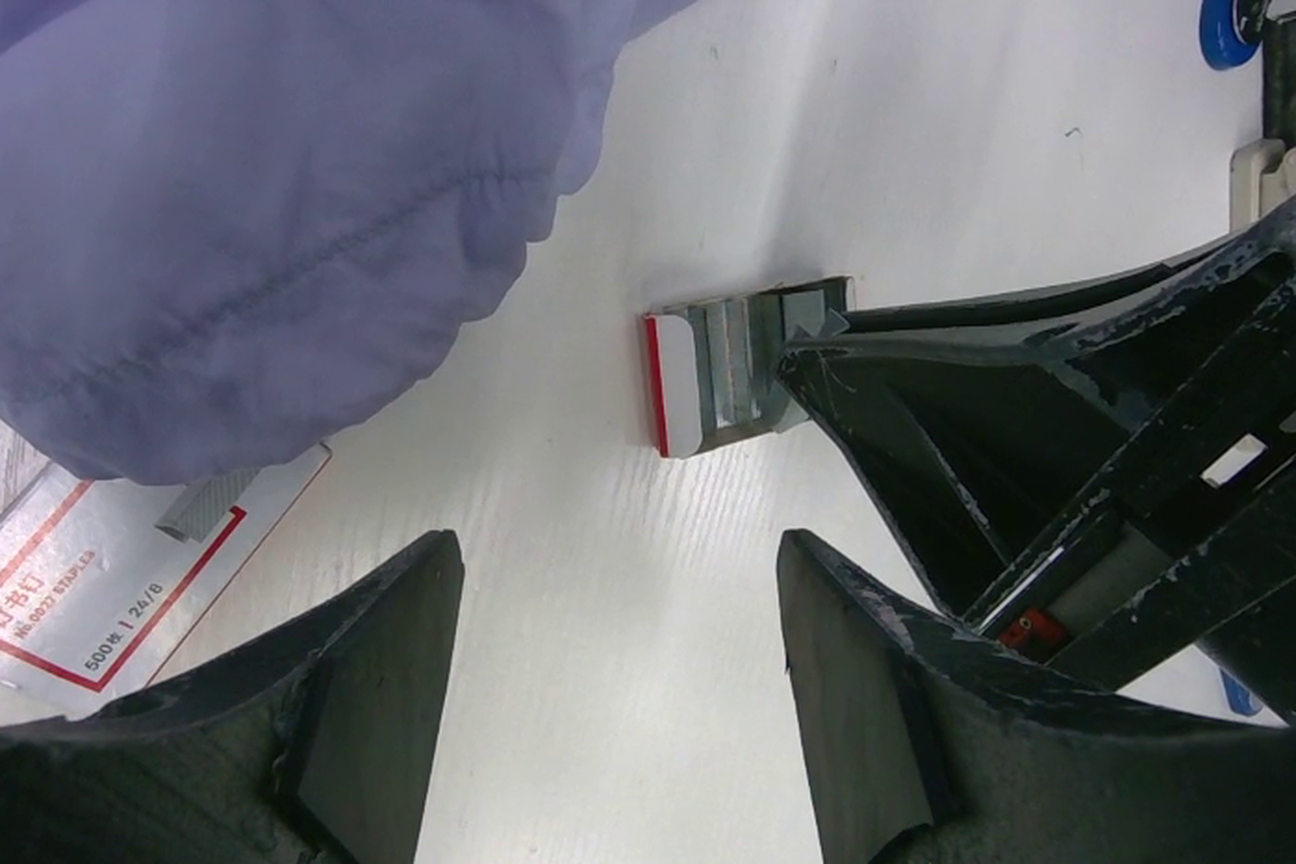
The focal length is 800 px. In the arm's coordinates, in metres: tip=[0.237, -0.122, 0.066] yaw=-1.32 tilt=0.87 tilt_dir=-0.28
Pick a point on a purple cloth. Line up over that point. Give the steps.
Purple cloth: at (214, 193)
Going straight down, the gripper lands at: (496, 490)
Offset right in the picture ≈ -0.064 m
Offset up in the picture ≈ 0.058 m
Picture right, in the arm's axes = (cos(yaw), sin(yaw)) = (cos(-1.32), sin(-1.32)) = (0.248, -0.969)
Picture up, in the arm's axes = (-sin(yaw), cos(yaw)) = (0.969, 0.248)
Move = offset right * picture right + offset up * picture up = -0.064 * (0.248, -0.969) + 0.058 * (0.969, 0.248) = (0.040, 0.076) m
Target = tip + move = (0.237, -0.122) + (0.040, 0.076) = (0.277, -0.046) m
Length of the move = sqrt(0.040^2 + 0.076^2) = 0.086 m
Lined up before the move (within 0.02 m)? 0.086 >= 0.02, so no
